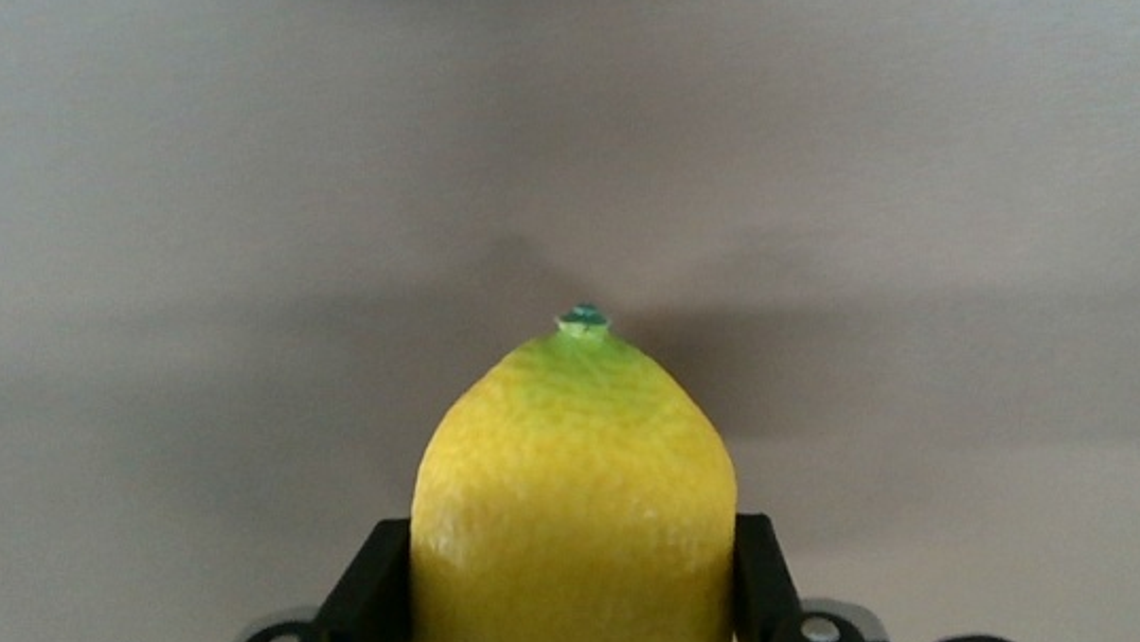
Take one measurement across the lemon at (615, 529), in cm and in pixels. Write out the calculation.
Physical span ≈ 5.1 cm
Edges: (412, 529), (732, 529)
Span in pixels = 732 − 412 = 320 px
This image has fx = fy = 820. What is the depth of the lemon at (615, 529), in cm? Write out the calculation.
Distance from the camera = focal length × physical span ÷ span in pixels = 820 × 5.1 ÷ 320 = 13.1 cm
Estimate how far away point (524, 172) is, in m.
0.17
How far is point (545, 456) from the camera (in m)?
0.12
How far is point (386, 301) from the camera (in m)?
0.19
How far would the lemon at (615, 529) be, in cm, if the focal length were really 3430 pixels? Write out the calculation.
Distance from the camera = focal length × physical span ÷ span in pixels = 3430 × 5.1 ÷ 320 = 54.7 cm
